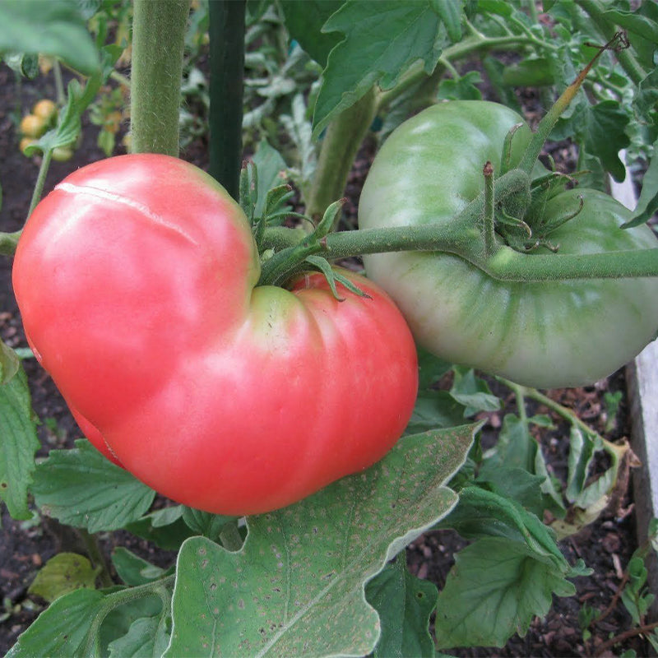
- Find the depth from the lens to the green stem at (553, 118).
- 33 centimetres.
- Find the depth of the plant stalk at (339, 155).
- 49 centimetres.
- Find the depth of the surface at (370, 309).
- 33 centimetres.
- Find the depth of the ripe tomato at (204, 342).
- 29 centimetres.
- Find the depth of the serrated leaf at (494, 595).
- 41 centimetres.
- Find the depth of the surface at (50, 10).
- 21 centimetres.
